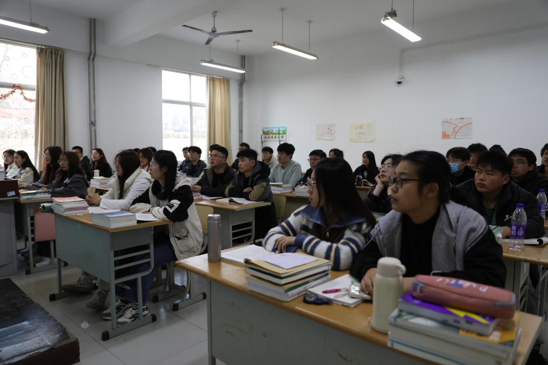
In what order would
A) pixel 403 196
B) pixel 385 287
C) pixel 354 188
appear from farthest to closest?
pixel 354 188 > pixel 403 196 > pixel 385 287

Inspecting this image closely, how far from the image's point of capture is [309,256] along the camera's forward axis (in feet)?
5.05

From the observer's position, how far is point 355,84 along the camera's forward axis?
7.54 meters

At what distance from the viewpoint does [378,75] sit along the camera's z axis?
7.17m

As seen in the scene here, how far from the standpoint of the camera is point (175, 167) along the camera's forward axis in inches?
111

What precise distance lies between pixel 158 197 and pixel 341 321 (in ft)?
6.97

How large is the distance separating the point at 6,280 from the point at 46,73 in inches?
197

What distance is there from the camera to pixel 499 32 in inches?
226

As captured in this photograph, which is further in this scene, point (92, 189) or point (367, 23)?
point (367, 23)

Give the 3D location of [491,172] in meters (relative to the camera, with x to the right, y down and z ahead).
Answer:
(1.38, -0.07, 2.25)

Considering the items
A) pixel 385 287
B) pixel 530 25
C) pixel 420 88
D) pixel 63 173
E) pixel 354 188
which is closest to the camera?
pixel 385 287

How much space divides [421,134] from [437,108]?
523mm

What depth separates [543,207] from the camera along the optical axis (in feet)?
8.68

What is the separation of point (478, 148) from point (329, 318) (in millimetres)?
3777

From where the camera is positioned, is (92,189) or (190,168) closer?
(92,189)

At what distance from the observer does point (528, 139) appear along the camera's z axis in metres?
5.61

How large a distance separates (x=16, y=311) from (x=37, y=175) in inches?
154

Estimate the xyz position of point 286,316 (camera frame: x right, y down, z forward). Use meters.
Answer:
(0.05, 0.52, 1.38)

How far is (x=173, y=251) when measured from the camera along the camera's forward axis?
287cm

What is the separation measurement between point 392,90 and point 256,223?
450 cm

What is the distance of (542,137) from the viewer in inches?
216

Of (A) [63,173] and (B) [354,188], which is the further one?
(A) [63,173]

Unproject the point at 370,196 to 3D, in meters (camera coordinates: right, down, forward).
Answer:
(0.72, 0.11, 2.64)
